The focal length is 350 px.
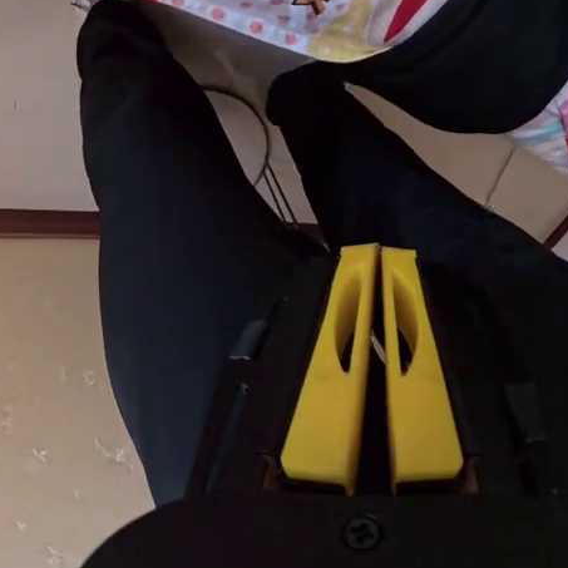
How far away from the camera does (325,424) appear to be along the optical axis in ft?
0.23

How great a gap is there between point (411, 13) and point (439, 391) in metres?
0.25

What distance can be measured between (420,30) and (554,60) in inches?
6.15

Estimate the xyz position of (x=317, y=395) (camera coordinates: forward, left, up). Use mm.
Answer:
(76, -7, -25)

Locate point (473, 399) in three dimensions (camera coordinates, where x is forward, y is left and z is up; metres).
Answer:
(0.067, -0.040, -0.026)

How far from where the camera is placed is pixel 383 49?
0.723 feet

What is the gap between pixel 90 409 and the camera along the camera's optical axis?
61.2 cm

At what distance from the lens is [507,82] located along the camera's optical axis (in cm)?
24.1

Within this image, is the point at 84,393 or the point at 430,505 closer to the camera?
the point at 430,505

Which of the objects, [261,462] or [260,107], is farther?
[260,107]

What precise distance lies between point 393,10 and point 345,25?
35 mm

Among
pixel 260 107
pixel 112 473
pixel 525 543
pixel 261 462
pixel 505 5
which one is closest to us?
pixel 525 543

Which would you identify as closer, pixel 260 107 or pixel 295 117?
pixel 295 117

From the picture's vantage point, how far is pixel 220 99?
806 mm

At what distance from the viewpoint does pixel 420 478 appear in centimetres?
5.9

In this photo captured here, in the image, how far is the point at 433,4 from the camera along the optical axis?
182mm

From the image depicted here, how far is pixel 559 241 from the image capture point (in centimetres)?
197.2

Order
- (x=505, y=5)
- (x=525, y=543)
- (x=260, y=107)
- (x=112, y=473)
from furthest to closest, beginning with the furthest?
(x=260, y=107)
(x=112, y=473)
(x=505, y=5)
(x=525, y=543)

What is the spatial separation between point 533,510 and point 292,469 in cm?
4.5

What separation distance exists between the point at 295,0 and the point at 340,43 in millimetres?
55

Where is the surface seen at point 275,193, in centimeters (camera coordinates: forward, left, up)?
(107.8, 3.2, 27.5)

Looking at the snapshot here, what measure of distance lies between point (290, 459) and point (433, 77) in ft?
0.98

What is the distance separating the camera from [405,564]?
0.04 metres
